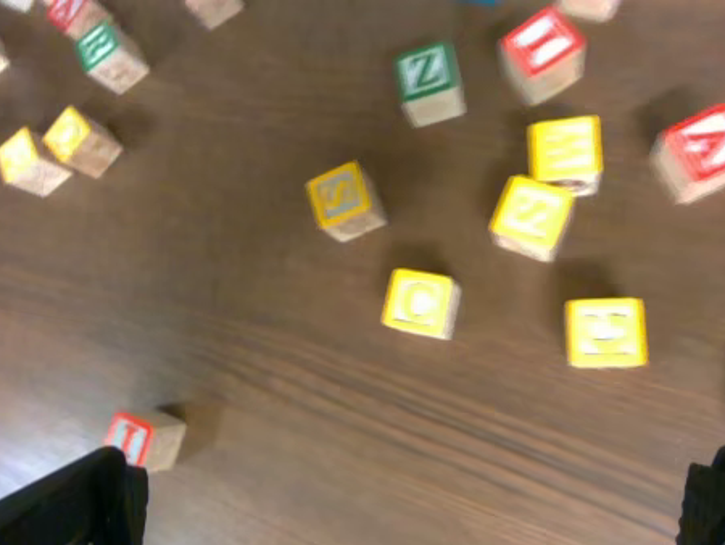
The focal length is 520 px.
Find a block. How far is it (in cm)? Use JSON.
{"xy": [343, 194], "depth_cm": 29.3}
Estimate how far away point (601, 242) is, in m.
0.278
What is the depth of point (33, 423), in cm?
36.5
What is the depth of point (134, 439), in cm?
30.3
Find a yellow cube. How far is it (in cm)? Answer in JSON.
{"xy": [604, 320], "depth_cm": 24.2}
